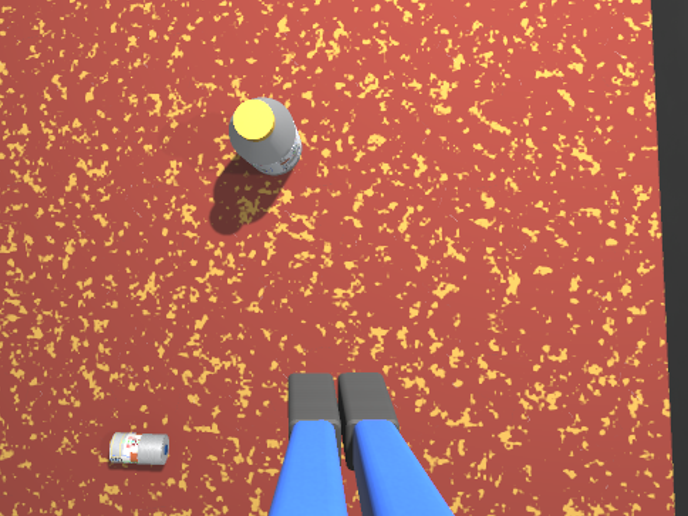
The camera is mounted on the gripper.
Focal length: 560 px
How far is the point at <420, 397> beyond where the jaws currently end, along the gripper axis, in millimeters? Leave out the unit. 371
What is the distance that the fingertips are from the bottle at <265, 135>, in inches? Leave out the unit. 11.9
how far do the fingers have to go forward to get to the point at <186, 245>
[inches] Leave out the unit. 16.8
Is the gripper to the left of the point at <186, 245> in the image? no
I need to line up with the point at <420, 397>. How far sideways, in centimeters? right: 11.5
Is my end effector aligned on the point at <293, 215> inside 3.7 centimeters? no
